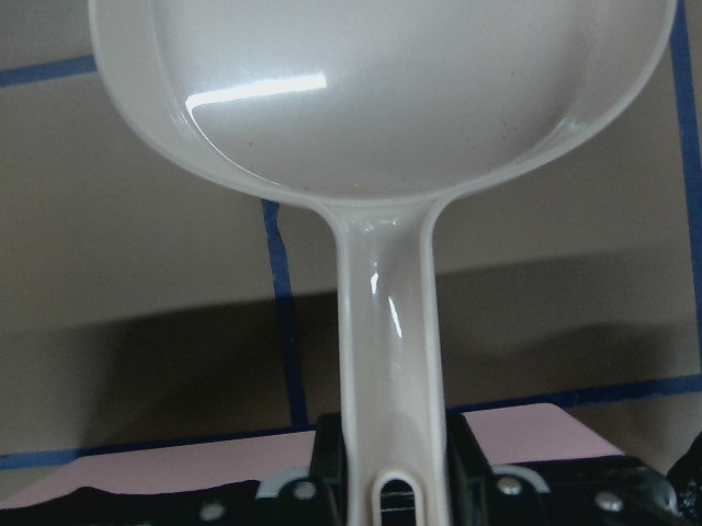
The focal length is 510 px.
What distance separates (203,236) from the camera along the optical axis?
0.296 m

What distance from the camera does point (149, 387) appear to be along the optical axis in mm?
305

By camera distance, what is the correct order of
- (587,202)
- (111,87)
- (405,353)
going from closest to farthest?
1. (405,353)
2. (111,87)
3. (587,202)

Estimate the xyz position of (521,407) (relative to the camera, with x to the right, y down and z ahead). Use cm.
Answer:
(9.5, 8.2, 28.9)

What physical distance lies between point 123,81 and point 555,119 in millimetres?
175

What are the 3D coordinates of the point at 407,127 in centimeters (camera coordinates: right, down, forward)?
(2.4, -6.0, 22.7)

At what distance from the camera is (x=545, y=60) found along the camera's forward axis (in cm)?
21.9

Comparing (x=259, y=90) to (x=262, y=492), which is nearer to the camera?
(x=262, y=492)

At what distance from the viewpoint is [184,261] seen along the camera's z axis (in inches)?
11.73

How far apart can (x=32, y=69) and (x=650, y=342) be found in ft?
1.273

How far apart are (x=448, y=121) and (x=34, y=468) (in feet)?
1.045

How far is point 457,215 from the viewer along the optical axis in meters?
0.287

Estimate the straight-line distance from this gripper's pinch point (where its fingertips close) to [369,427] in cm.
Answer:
1.8

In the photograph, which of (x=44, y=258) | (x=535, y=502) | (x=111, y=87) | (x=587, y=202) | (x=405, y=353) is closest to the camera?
(x=535, y=502)

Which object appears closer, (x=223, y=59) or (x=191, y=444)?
(x=223, y=59)

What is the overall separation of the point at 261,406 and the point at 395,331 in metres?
0.171

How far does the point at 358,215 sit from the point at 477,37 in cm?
11.5

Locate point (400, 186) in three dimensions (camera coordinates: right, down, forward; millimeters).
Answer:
(21, -33, 223)

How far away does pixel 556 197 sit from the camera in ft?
0.927

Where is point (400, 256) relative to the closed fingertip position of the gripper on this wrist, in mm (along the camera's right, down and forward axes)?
(3, -60, 2)

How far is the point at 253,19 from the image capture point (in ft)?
0.750

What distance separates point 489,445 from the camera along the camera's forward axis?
201mm

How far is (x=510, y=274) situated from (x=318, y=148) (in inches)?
5.23

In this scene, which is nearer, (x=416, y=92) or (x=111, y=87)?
(x=111, y=87)

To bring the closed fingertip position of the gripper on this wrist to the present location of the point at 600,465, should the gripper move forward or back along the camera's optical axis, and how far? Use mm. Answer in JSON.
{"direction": "back", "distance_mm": 45}

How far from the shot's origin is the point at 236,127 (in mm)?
229

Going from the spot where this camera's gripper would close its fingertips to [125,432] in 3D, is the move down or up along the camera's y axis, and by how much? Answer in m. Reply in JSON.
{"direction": "down", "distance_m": 0.045}
